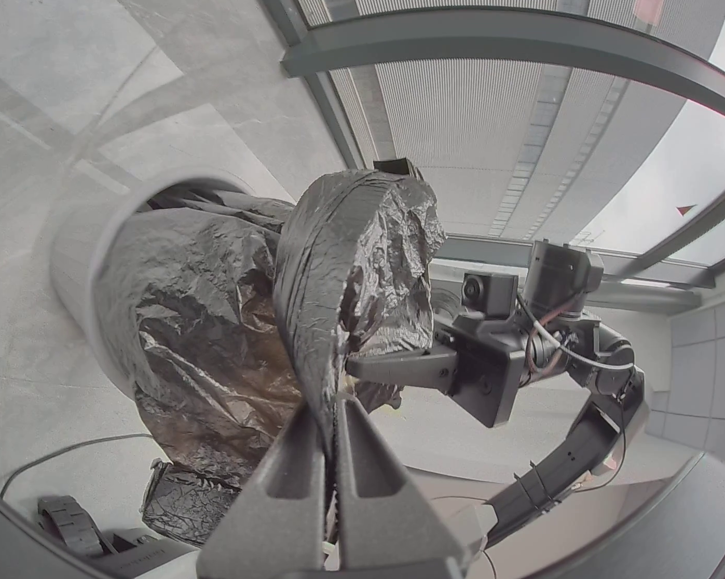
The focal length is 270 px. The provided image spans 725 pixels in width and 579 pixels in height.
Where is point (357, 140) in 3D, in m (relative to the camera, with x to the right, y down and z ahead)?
(-0.008, -0.648, 1.067)

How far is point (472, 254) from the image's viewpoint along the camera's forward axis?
1826 millimetres

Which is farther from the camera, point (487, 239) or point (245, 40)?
point (487, 239)

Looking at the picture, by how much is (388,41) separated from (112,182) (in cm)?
66.1

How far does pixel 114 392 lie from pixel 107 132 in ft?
1.348

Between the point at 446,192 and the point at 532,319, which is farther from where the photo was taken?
the point at 446,192

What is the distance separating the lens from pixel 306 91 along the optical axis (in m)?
0.713

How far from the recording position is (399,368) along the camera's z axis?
167 millimetres

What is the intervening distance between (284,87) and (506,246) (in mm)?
1712

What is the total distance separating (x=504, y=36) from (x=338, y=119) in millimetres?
628

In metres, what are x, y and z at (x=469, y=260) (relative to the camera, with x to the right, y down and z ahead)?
(0.754, -0.189, 1.835)

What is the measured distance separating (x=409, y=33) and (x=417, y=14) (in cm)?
10.2

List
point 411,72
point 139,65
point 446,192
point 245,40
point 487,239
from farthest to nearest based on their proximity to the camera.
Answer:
point 487,239
point 446,192
point 411,72
point 245,40
point 139,65

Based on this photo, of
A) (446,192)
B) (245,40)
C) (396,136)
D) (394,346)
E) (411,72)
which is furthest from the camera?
(446,192)

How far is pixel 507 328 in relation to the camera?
0.191m

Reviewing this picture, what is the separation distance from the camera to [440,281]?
6.665 feet

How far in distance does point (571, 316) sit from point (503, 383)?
0.112 metres

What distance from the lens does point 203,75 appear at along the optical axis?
35.6 centimetres

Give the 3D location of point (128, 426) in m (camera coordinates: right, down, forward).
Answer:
(-0.395, 0.259, 0.342)

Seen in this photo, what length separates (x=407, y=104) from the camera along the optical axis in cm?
82.8

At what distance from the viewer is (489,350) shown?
0.158 m

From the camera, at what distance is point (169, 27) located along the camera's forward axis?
0.819ft
